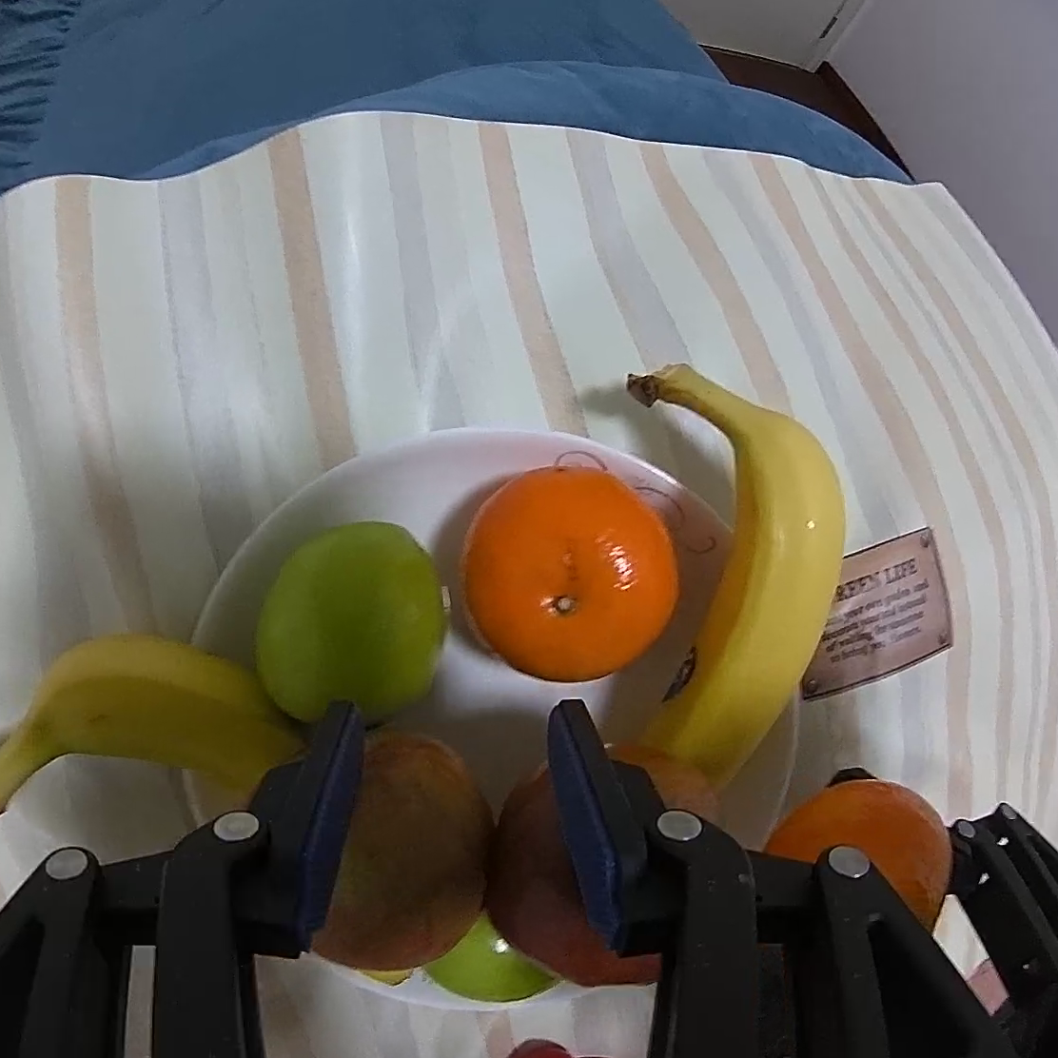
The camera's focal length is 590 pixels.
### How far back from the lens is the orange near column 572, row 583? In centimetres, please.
14.1

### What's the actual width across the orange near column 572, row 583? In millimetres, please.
58

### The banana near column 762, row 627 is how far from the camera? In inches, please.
5.4

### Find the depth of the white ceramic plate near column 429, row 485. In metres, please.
0.169

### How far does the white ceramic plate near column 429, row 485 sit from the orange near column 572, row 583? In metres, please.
0.053

